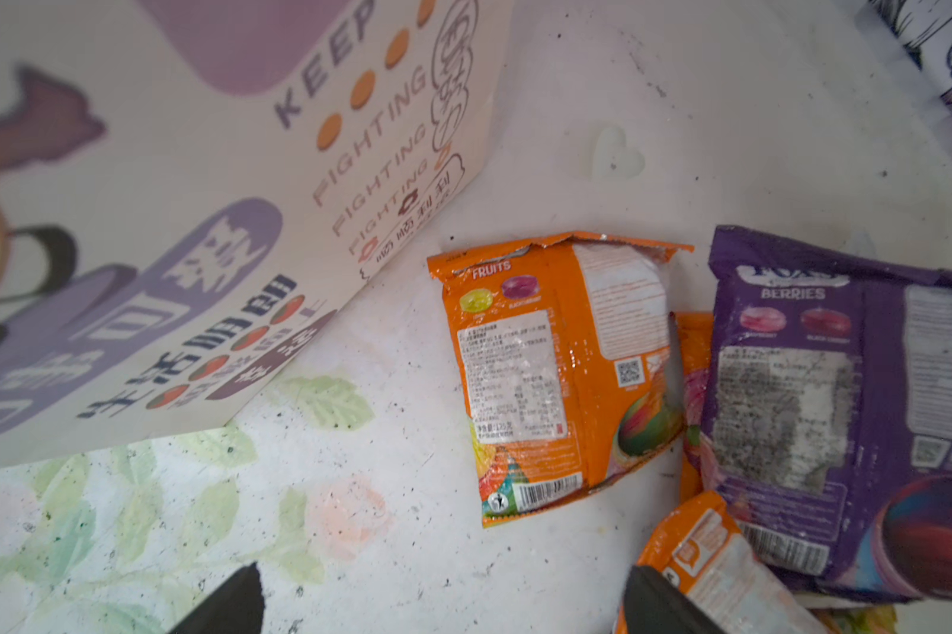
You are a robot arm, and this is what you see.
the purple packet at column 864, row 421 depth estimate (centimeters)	17.0
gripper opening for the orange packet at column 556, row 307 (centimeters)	10.1
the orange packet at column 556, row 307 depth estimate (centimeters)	19.3
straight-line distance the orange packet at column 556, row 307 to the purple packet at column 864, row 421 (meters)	0.136
